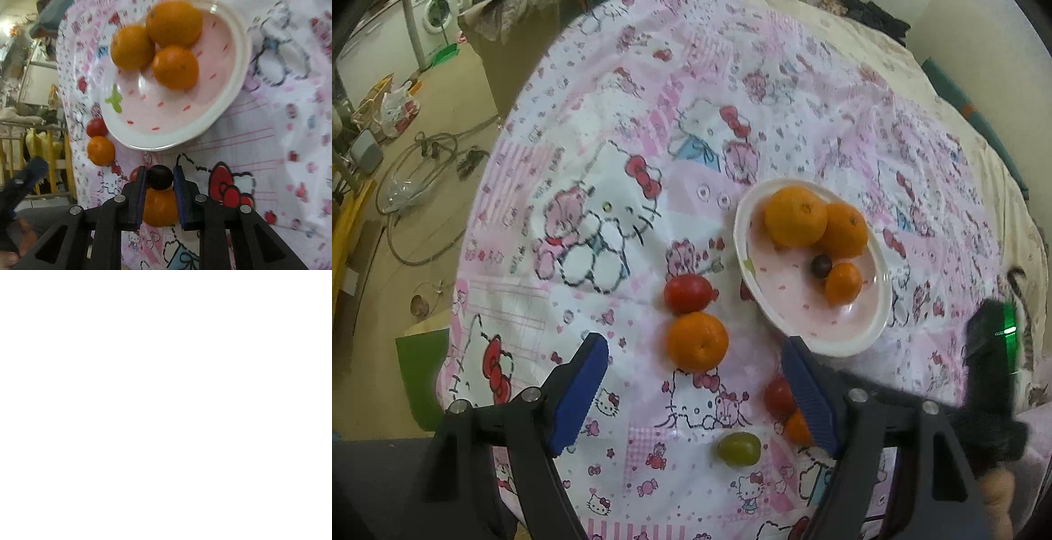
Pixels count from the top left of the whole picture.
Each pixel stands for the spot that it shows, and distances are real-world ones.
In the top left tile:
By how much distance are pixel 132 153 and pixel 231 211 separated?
0.140m

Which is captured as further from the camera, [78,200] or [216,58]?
[78,200]

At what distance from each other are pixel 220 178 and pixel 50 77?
9.092ft

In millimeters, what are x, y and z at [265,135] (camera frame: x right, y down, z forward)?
(73, 1, 91)

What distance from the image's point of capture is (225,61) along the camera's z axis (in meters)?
0.117

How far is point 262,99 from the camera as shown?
0.306 ft

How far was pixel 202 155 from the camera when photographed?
0.130 m

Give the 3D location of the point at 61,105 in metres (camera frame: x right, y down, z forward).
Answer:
(-1.417, -0.405, 1.625)

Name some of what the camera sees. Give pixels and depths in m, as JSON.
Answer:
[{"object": "dark grape", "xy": [160, 177], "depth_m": 0.119}, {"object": "orange", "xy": [160, 207], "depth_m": 0.123}]

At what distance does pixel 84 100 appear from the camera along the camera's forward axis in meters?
0.244

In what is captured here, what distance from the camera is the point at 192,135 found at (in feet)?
0.349

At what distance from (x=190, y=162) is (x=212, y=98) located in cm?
6.2

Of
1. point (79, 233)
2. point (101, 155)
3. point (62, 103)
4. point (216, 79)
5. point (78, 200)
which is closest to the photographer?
point (79, 233)

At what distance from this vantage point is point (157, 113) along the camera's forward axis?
0.538ft

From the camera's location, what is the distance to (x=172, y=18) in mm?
109

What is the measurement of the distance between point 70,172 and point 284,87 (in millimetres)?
1581

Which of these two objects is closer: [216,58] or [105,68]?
[216,58]

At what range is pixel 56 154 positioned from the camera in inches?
53.93
